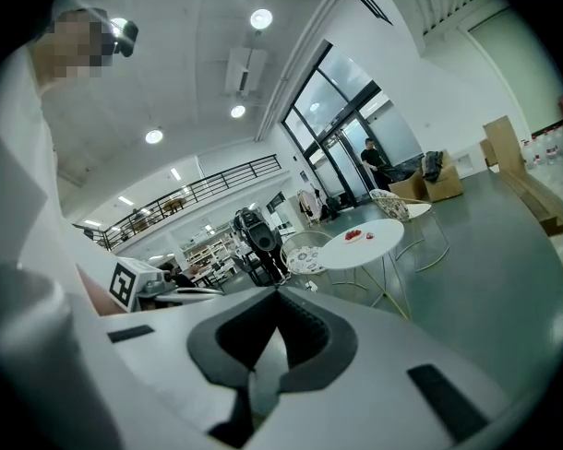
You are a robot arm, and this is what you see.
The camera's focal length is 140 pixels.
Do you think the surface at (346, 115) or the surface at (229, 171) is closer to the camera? The surface at (346, 115) is in front.
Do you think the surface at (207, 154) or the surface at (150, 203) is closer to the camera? The surface at (150, 203) is in front.
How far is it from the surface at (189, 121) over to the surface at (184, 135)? The distance is about 0.56 meters.
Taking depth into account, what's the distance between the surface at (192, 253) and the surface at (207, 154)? Looks like 3.91 meters.
